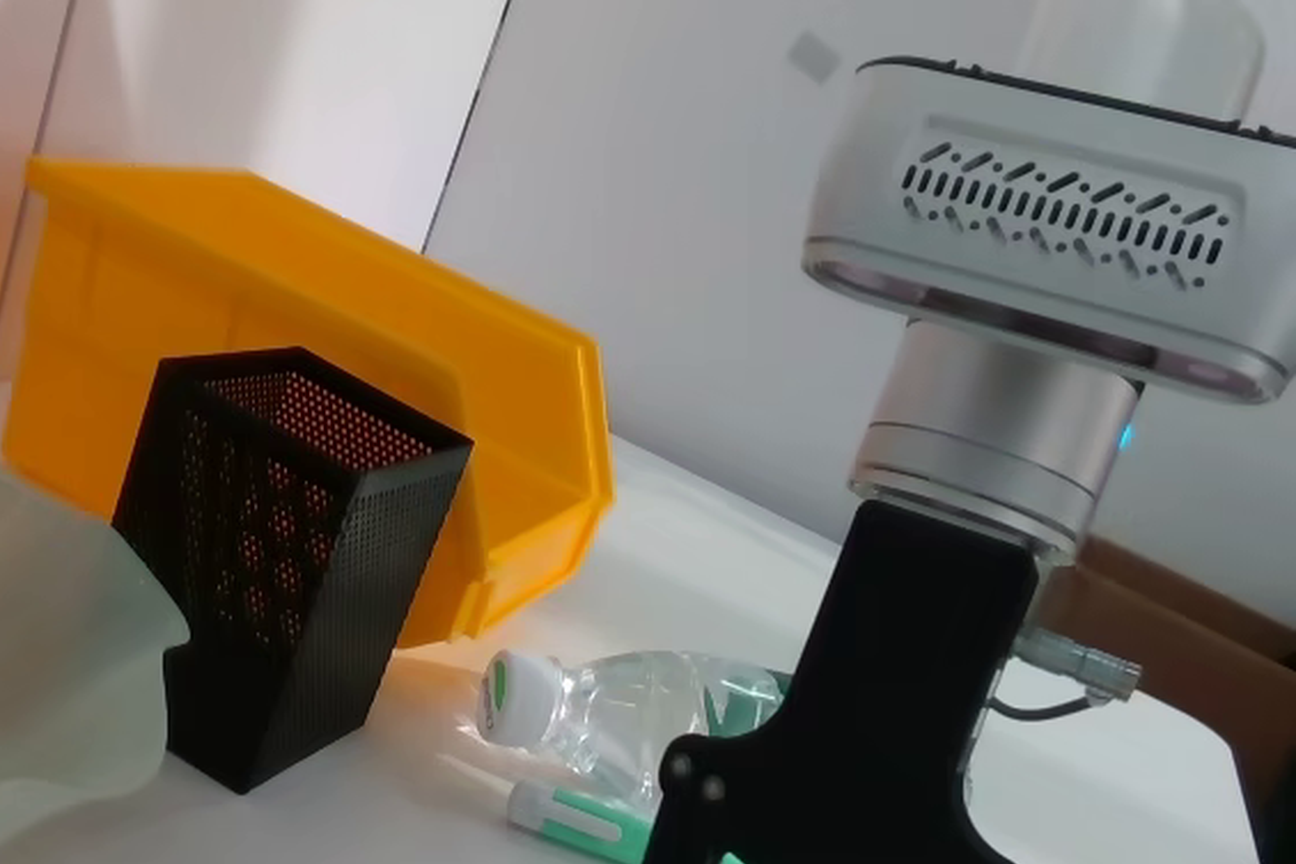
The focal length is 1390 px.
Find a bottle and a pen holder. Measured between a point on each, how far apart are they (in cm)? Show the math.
Bottle: pixel (604, 718), depth: about 45.8 cm
Pen holder: pixel (283, 503), depth: about 38.1 cm
Offset across the image: about 11.3 cm
Depth offset = 45.8 - 38.1 = 7.7 cm
Distance = sqrt(offset across the image^2 + depth offset^2) = sqrt(11.3^2 + 7.7^2) = 13.7 cm
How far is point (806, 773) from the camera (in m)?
0.304
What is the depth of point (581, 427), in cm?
57.8
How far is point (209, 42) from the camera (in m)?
0.642
